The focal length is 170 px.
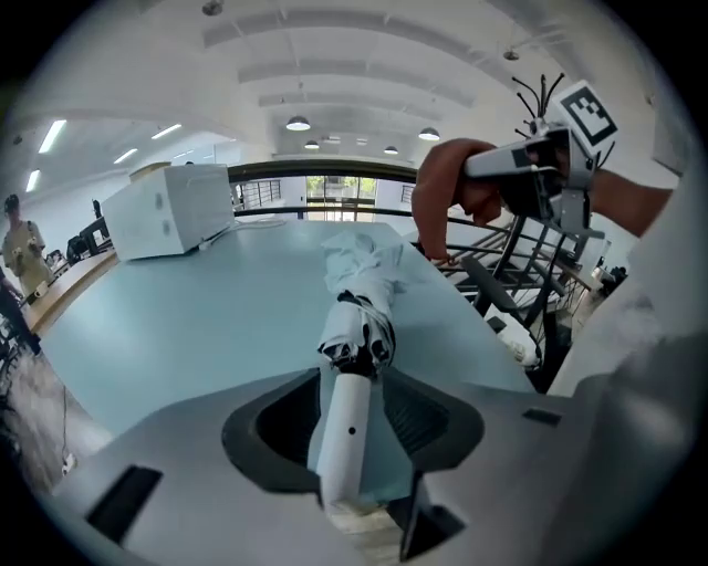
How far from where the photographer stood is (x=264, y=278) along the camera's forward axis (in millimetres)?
302

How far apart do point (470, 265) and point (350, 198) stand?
19.822ft

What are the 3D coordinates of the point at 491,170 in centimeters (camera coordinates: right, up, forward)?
(14.6, 12.0, 12.4)

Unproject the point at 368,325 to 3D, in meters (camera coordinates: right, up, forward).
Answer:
(0.015, -0.037, 0.148)

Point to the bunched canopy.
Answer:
(361, 276)

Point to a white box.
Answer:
(167, 209)

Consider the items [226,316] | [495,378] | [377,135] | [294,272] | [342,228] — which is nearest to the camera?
[495,378]

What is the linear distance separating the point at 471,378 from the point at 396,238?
483 mm

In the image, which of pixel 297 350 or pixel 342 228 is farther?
pixel 342 228

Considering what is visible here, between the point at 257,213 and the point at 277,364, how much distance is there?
0.84 meters

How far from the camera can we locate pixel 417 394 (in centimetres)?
6.5

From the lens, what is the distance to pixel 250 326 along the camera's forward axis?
20.3 centimetres

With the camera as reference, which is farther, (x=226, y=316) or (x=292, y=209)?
(x=292, y=209)

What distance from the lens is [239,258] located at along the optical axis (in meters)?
0.37

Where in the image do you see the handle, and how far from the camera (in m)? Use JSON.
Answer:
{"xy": [344, 431], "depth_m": 0.093}

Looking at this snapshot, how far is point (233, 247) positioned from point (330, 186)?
6202 mm

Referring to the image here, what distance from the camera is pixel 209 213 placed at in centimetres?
42.1

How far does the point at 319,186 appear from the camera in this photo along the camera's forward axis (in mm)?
5599

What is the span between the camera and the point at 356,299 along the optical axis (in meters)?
0.17

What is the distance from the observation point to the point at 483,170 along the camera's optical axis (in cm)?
13.1
